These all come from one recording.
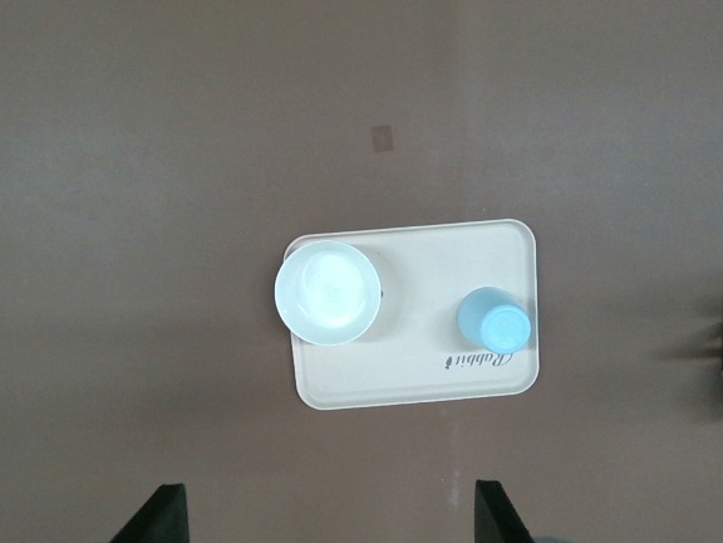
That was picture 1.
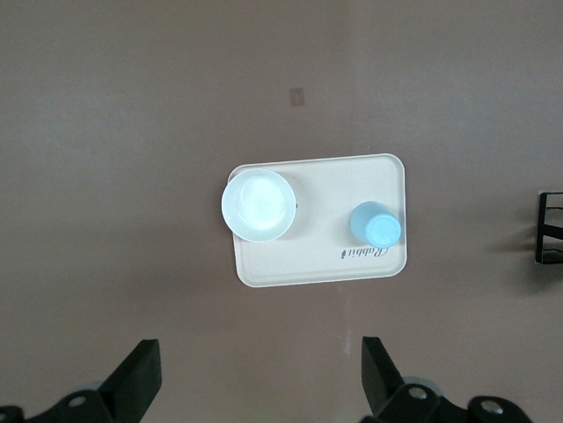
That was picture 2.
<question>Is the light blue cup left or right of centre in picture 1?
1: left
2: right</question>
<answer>2</answer>
